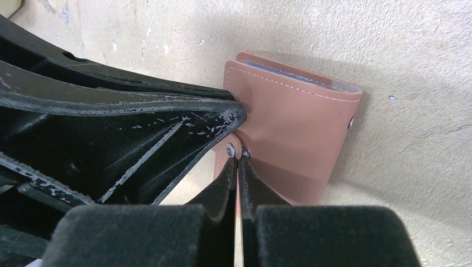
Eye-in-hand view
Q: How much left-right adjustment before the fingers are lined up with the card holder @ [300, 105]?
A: 3cm right
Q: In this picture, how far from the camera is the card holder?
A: 12cm
